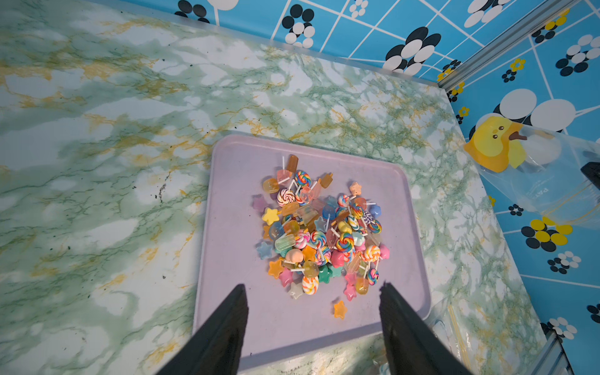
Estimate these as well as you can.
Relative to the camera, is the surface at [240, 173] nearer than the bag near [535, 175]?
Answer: yep
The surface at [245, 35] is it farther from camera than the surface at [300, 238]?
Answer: yep
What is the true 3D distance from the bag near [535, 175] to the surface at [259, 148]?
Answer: Roughly 29.1 inches.
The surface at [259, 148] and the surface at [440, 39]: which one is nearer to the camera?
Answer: It looks like the surface at [259, 148] is nearer.
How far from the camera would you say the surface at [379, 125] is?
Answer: 19.4 inches.
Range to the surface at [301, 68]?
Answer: Estimated at 17.0 inches.
